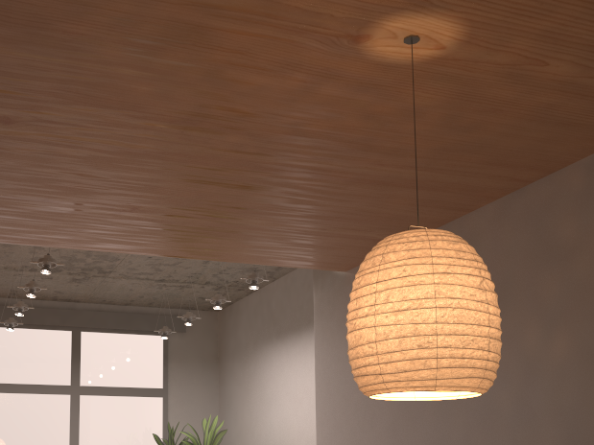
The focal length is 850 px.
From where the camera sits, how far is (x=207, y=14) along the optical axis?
2.41m

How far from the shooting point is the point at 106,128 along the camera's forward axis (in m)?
3.11

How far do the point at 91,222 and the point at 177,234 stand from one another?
0.47 meters

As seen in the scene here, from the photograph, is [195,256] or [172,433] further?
[172,433]

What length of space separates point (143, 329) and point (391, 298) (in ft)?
23.9

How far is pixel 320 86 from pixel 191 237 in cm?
181

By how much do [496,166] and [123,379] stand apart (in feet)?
20.5

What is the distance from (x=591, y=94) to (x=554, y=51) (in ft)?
1.23

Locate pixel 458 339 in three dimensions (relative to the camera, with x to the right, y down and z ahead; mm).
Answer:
(402, 294, 2144)

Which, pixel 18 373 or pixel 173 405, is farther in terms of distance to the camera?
pixel 173 405

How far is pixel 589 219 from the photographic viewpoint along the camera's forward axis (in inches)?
137

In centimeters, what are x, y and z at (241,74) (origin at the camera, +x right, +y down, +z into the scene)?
(-18, -46, 275)

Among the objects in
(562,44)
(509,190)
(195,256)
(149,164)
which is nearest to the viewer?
(562,44)

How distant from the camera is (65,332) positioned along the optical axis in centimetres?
882

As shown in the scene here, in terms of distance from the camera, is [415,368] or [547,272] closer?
[415,368]

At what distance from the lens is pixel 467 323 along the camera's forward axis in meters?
2.16

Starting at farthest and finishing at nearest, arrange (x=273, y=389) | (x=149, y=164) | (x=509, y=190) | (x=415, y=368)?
(x=273, y=389) → (x=509, y=190) → (x=149, y=164) → (x=415, y=368)

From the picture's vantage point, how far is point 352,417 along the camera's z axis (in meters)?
5.02

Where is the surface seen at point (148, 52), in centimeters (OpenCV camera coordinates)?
(-44, -50, 259)

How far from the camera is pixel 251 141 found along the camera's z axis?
3273 mm

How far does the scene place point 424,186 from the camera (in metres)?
3.83

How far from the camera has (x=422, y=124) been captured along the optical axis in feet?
10.4

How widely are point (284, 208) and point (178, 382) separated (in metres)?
5.58
